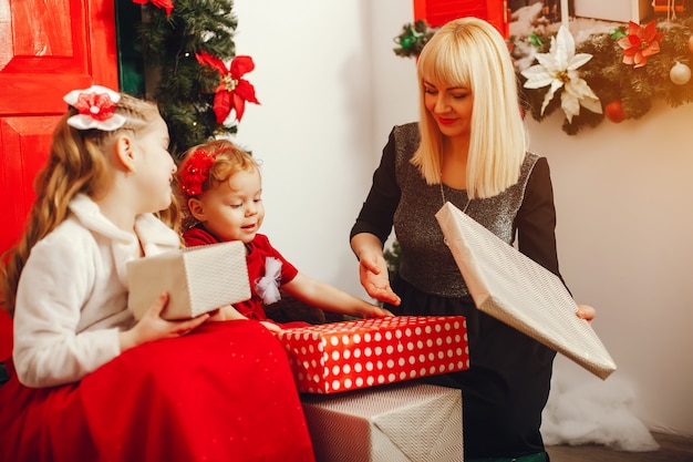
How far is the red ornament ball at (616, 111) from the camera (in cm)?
256.2
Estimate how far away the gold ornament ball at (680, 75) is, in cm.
233.8
